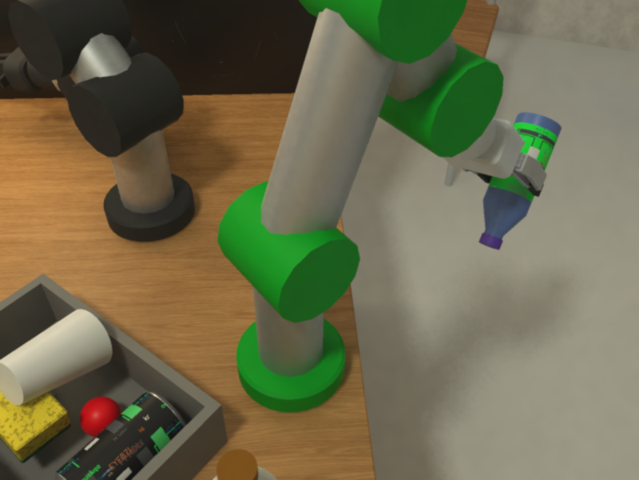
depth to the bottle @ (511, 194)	32.8 inches
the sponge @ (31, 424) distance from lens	24.4 inches
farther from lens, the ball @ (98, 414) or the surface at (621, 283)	the surface at (621, 283)
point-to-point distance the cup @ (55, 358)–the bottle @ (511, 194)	23.2 inches
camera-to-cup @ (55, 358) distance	24.9 inches
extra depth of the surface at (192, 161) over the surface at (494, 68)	19.0 inches
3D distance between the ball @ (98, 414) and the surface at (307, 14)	30.4 inches
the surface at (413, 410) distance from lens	57.5 inches
